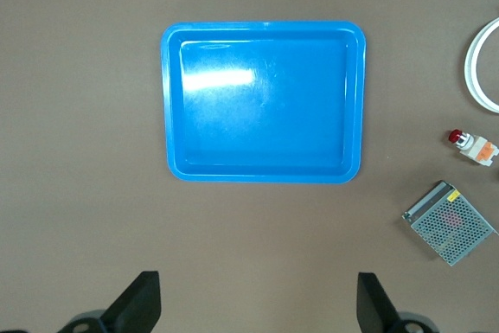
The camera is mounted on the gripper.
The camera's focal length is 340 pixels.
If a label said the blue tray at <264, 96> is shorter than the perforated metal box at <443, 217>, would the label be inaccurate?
Yes.
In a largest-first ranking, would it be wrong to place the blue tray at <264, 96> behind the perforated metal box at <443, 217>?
Yes.
